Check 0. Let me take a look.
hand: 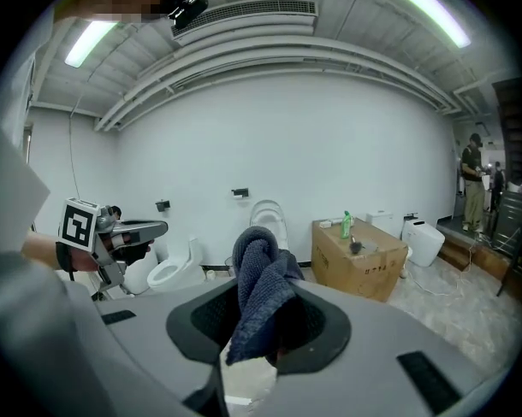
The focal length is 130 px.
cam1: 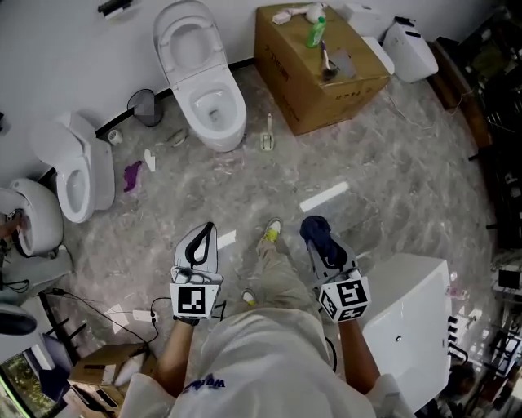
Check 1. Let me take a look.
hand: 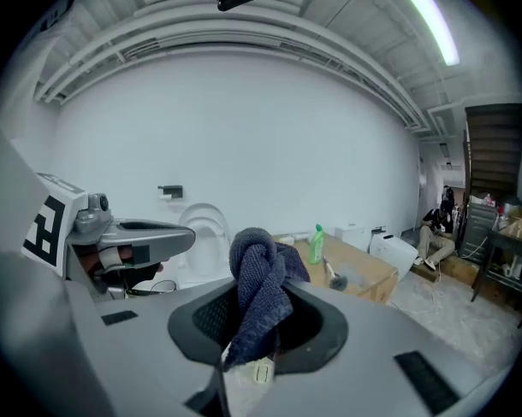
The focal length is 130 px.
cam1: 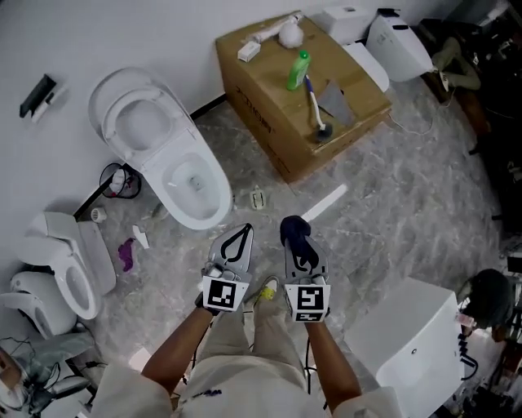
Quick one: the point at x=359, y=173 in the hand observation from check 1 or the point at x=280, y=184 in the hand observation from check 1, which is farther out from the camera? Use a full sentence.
Of the point at x=280, y=184 in the hand observation from check 1 and the point at x=359, y=173 in the hand observation from check 1, the one farther from the camera is the point at x=359, y=173 in the hand observation from check 1.
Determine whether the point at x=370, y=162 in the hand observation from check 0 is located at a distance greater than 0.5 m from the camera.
yes
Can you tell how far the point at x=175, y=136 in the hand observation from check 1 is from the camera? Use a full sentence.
The camera is separated from the point at x=175, y=136 in the hand observation from check 1 by 0.83 m.
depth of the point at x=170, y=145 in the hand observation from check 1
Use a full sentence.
The point at x=170, y=145 in the hand observation from check 1 sits 0.83 m from the camera.
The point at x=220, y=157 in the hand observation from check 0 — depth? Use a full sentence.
The depth at the point at x=220, y=157 in the hand observation from check 0 is 1.35 m.
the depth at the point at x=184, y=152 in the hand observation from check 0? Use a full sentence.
The camera sees the point at x=184, y=152 in the hand observation from check 0 at a depth of 1.37 m.
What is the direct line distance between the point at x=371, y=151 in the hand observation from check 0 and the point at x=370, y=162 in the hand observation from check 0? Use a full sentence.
The direct distance between the point at x=371, y=151 in the hand observation from check 0 and the point at x=370, y=162 in the hand observation from check 0 works out to 0.14 m.
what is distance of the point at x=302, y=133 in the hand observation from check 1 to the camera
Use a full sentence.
From the lens, the point at x=302, y=133 in the hand observation from check 1 is about 1.05 m away.
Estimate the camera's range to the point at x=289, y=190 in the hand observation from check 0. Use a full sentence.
Measured from the camera, the point at x=289, y=190 in the hand observation from check 0 is 1.37 m away.
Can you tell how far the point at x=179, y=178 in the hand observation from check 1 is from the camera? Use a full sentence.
Measured from the camera, the point at x=179, y=178 in the hand observation from check 1 is 0.88 m away.
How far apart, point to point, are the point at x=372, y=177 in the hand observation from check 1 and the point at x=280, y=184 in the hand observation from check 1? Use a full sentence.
From the point at x=372, y=177 in the hand observation from check 1 to the point at x=280, y=184 in the hand observation from check 1 it is 1.29 m.
